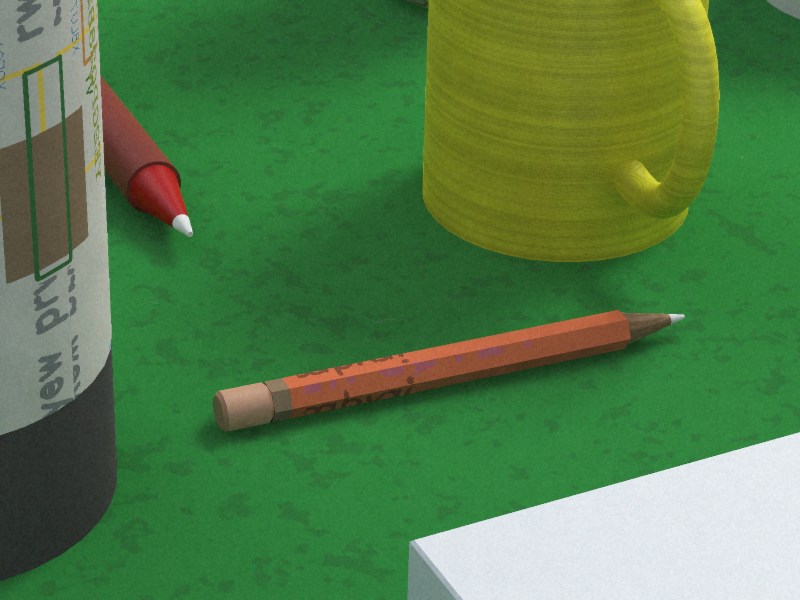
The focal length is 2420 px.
Q1. Width across the pencil at (432, 368), please. Measure in cm.
A1. That'd be about 1.0 cm.

Q2. How far away does the pencil at (432, 368) sit from the point where this was shot? Measure in cm.
A2. Depth: 62.7 cm.

Q3. What distance separates the mug at (567, 122) from the camera? Measure in cm.
A3. About 66.8 cm from the camera.

